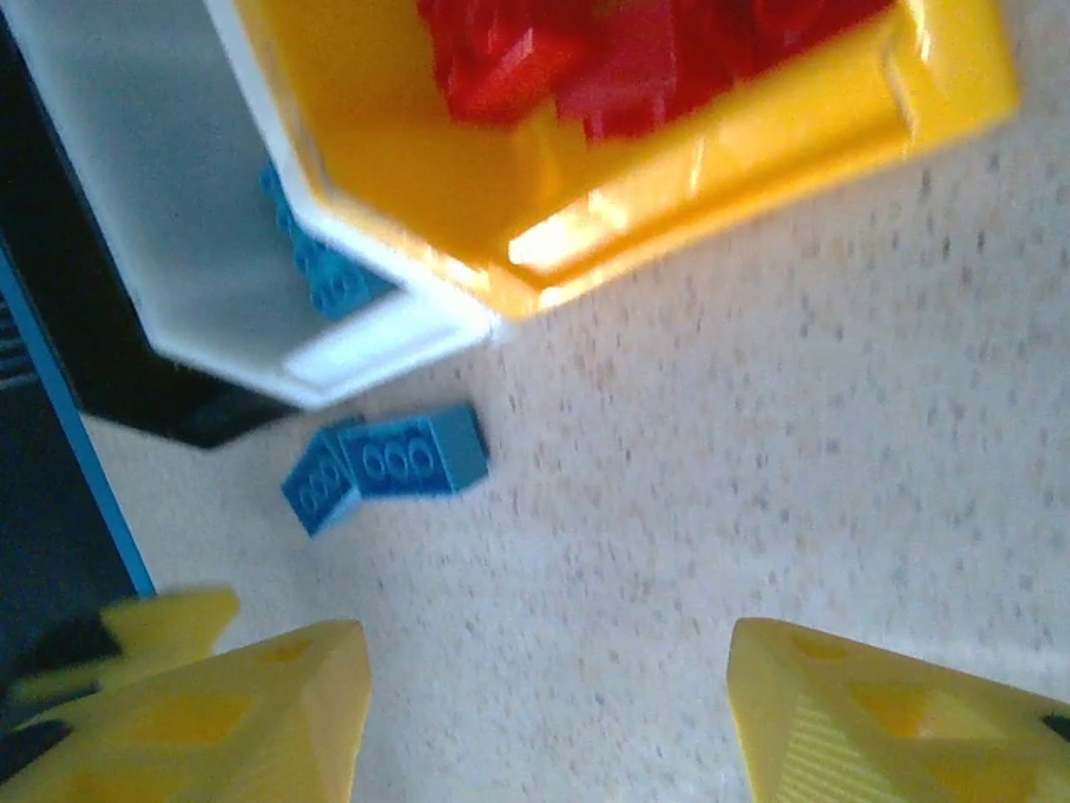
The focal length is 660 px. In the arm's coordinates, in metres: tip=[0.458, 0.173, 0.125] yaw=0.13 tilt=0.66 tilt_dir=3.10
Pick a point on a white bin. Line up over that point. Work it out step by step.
White bin: at (184, 184)
Going straight down, the gripper lands at: (800, 418)
Gap right in the image ≈ -0.208 m
Gap up in the image ≈ 0.061 m
Image right, in the arm's axes = (cos(yaw), sin(yaw)) = (cos(0.13), sin(0.13)) = (0.992, 0.130)
Image up, in the arm's axes = (-sin(yaw), cos(yaw)) = (-0.130, 0.992)
Move = gap right × image right + gap up × image up = -0.208 × (0.992, 0.130) + 0.061 × (-0.130, 0.992) = (-0.214, 0.033) m
Goal = tip + move = (0.458, 0.173) + (-0.214, 0.033) = (0.244, 0.206) m
Length of the move = √((-0.214)² + 0.033²) = 0.217 m
Lined up to begin with (within 0.02 m)? 0.217 ≥ 0.02, so no
